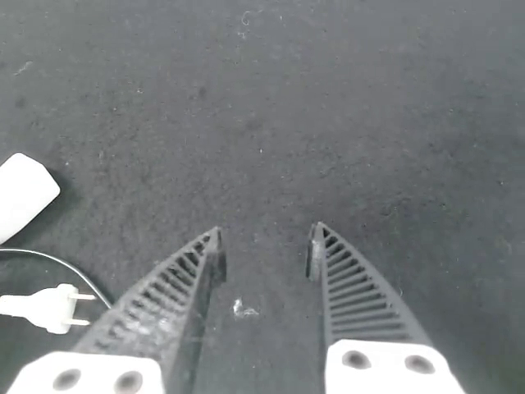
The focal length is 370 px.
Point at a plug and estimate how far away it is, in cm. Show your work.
Pixel: (45, 308)
Edges: (44, 289), (53, 333)
Span in pixels = √((53 - 44)² + (333 - 289)²) = 45 px
Actual span ≈ 2.3 cm
Depth = focal length · actual span / span in pixels = 370 · 2.3 / 45 = 18.9 cm
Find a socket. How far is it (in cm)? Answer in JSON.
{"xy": [20, 193], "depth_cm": 22.3}
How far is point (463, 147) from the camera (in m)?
0.20
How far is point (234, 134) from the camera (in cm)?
22.6
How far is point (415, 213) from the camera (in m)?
0.19
